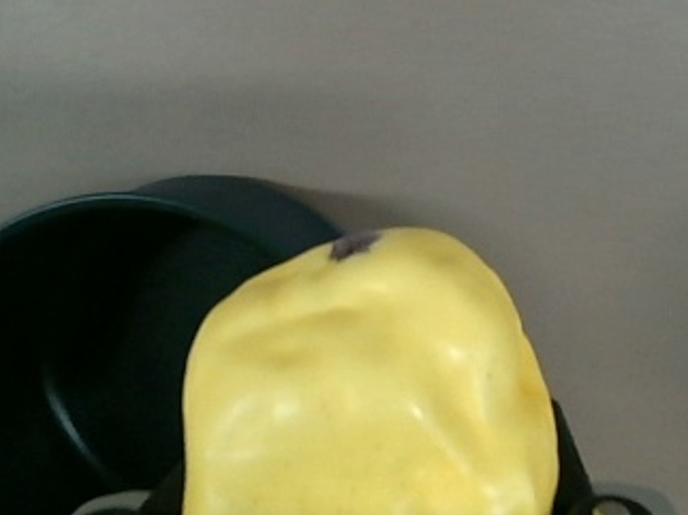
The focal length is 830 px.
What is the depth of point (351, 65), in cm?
34.2
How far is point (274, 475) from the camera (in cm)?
11.9
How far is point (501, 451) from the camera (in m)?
0.12
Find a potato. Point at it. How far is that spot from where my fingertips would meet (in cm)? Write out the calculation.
Where the fingertips would meet: pixel (388, 439), depth ≈ 16.4 cm
Potato: pixel (368, 443), depth ≈ 11.9 cm
Ahead = object depth − fingertip depth = 11.9 − 16.4 = -4.5 cm
Right of the fingertips ≈ 0.0 cm
Down from the fingertips ≈ -1.6 cm
Straight-line distance = √(ahead² + right² + down²) = √((-4.5)² + 0.0² + (-1.6)²) = 4.8 cm
